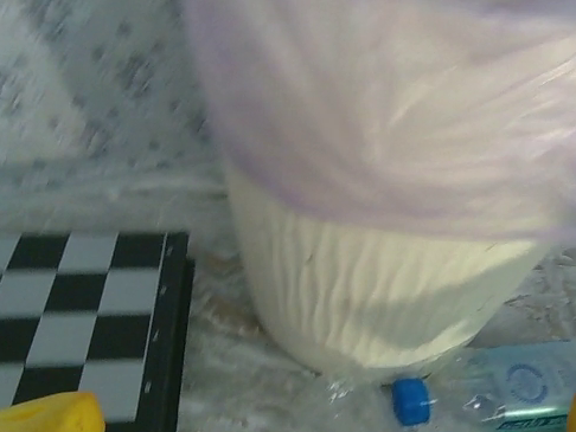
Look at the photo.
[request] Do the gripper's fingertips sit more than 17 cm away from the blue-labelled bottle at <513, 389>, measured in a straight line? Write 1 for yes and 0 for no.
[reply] 1
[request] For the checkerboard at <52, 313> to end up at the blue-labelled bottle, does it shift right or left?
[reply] right
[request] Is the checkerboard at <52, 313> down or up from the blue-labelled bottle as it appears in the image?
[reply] up
